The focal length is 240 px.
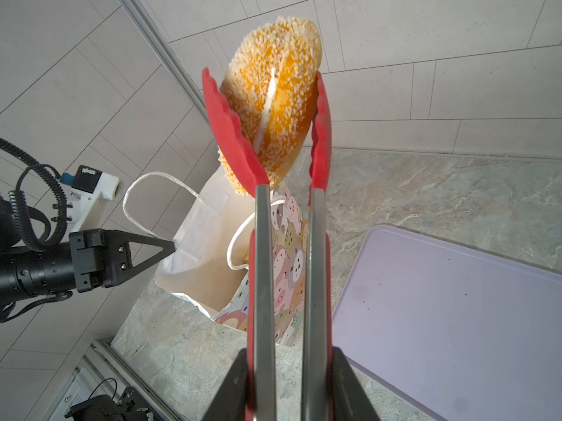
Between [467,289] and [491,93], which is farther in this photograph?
[491,93]

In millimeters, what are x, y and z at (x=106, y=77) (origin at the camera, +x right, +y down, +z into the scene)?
(-436, -311, 637)

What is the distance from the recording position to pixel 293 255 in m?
0.381

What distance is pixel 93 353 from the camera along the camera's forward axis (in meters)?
0.648

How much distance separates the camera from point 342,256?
1.688ft

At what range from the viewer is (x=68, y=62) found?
1.906 feet

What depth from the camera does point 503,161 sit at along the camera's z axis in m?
0.486

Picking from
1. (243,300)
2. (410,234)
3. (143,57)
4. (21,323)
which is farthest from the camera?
(143,57)

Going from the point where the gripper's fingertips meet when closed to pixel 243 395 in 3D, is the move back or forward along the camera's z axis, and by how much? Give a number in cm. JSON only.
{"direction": "back", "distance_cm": 2.4}

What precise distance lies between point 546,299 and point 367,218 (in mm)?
307

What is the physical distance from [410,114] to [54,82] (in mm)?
798

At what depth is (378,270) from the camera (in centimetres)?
46.4

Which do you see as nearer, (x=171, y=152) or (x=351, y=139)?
(x=351, y=139)

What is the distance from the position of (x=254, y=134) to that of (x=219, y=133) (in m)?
0.020

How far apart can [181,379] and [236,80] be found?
595 millimetres

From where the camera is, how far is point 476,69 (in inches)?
16.70

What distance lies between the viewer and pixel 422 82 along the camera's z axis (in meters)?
0.481

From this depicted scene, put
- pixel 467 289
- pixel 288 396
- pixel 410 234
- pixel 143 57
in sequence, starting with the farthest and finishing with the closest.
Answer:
pixel 143 57, pixel 410 234, pixel 288 396, pixel 467 289

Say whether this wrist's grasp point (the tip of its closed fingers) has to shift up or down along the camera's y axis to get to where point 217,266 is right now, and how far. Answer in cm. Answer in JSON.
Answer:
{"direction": "down", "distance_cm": 3.8}

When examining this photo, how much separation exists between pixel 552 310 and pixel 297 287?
0.393 metres

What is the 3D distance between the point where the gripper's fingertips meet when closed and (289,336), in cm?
40.0

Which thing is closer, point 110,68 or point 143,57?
point 110,68

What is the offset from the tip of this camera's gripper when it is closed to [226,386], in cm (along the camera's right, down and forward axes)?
(-1.9, -0.8, -2.2)

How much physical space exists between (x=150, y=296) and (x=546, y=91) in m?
0.972

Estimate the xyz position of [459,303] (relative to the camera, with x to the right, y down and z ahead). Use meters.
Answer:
(0.308, 0.150, 0.383)

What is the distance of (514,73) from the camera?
40.4 centimetres

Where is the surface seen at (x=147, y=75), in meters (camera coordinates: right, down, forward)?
(-0.373, -0.353, 0.708)
